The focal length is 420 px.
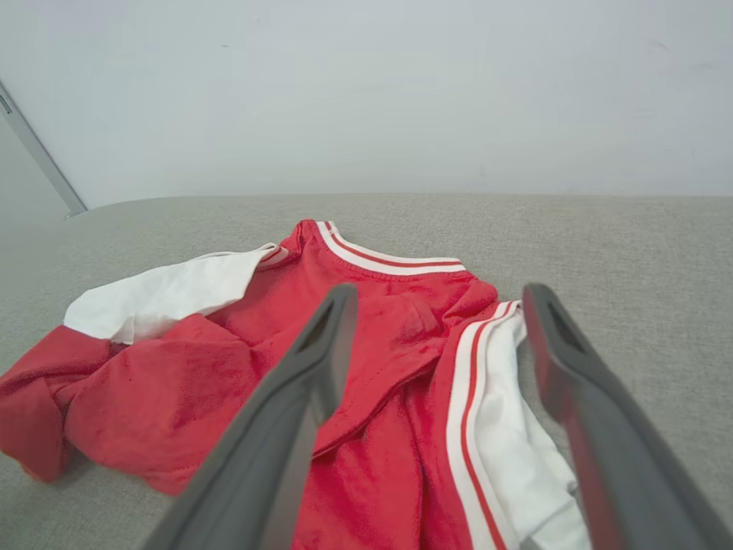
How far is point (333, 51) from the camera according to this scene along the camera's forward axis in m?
0.59

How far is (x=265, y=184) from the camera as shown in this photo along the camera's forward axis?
0.80 m

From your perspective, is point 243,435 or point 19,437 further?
point 19,437

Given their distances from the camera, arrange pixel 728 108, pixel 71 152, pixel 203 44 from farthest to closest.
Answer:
pixel 71 152, pixel 203 44, pixel 728 108

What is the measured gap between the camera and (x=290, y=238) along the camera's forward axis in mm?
379

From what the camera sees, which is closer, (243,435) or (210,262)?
(243,435)

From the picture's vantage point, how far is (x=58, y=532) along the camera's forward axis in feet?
0.78

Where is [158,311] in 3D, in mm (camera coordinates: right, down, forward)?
(-140, 25, 311)

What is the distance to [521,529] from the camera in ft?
0.49

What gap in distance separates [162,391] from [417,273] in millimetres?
167

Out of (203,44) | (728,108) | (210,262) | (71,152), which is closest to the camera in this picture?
(210,262)

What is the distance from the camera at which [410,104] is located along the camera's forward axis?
1.935ft

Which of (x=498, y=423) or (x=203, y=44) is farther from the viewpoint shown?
(x=203, y=44)

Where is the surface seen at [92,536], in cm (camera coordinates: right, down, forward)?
(-13.8, 13.2, 22.9)

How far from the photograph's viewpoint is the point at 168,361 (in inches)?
9.11

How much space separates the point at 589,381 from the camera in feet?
0.23

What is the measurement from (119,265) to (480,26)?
48.5 centimetres

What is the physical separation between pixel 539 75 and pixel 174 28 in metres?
0.56

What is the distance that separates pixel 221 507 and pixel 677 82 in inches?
23.03

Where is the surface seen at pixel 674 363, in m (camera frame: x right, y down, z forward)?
(0.164, 0.048, 0.200)

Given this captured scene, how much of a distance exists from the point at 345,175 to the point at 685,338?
23.02 inches

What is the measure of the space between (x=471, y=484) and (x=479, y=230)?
23.1 cm

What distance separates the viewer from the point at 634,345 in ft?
0.70
